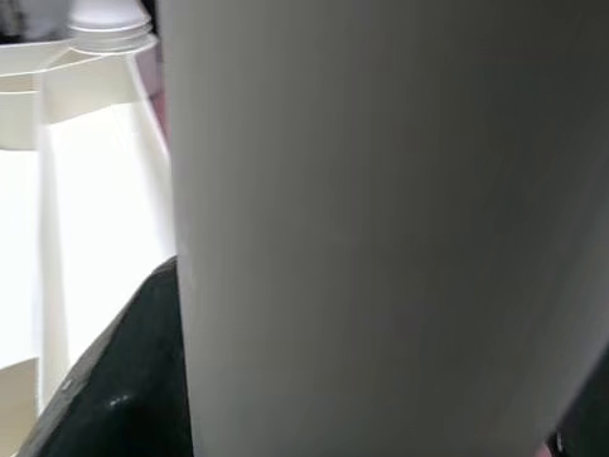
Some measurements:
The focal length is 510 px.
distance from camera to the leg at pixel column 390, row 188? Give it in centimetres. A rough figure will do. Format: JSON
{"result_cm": 5}

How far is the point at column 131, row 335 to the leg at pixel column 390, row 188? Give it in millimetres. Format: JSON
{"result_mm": 38}

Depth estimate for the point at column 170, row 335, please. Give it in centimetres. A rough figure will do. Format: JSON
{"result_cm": 6}

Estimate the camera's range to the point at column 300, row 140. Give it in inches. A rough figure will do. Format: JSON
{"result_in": 2}

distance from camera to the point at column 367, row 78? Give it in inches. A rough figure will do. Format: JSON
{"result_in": 2}

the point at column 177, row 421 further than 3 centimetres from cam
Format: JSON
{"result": true}

